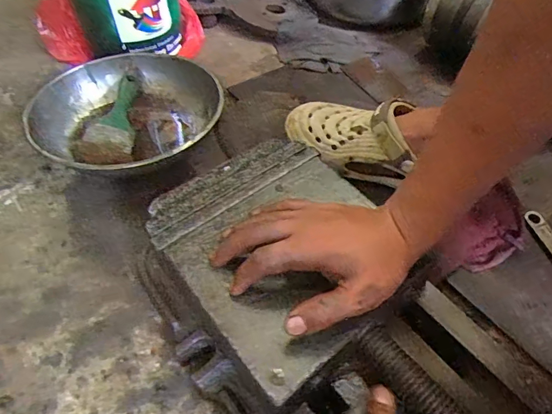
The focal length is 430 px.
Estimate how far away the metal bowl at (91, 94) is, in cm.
62.7
